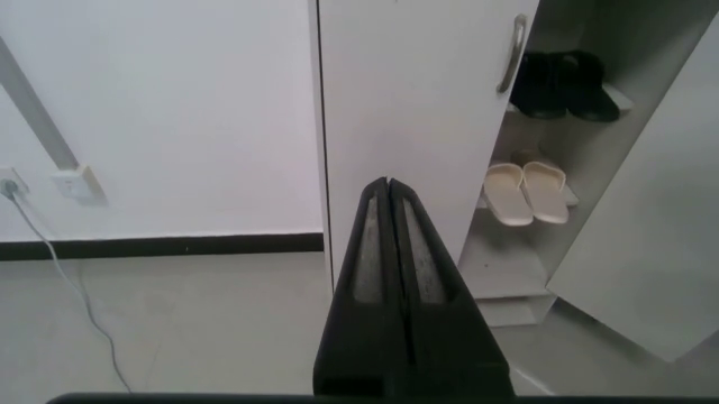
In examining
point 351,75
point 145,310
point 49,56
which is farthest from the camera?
point 145,310

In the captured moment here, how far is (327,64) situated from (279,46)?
12.96 inches

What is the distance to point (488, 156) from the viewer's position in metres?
0.565

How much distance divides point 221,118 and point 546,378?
95.9 cm

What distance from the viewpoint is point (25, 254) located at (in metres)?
1.026

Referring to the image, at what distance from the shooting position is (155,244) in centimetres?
102.2

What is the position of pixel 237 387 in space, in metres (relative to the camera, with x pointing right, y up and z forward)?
(-0.273, -0.408, 0.827)

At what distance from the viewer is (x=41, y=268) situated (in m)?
1.023

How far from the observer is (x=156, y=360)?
2.836ft

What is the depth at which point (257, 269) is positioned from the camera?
1.038 m

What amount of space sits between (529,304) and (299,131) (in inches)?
28.69

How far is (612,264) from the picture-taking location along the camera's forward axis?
717 millimetres

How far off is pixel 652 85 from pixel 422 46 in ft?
1.305

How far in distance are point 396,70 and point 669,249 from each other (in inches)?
22.84

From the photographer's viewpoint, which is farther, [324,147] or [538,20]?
[538,20]

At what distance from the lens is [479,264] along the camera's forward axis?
0.907 meters

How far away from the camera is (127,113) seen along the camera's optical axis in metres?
0.780

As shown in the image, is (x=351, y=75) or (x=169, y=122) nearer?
(x=351, y=75)

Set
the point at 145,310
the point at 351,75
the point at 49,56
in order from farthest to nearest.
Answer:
1. the point at 145,310
2. the point at 49,56
3. the point at 351,75

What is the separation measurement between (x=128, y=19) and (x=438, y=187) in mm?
630

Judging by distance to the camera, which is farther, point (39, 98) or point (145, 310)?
point (145, 310)

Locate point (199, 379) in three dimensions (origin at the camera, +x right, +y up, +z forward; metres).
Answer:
(-0.363, -0.395, 0.836)

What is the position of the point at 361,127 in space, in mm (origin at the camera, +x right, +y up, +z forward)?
(3, 107, 503)
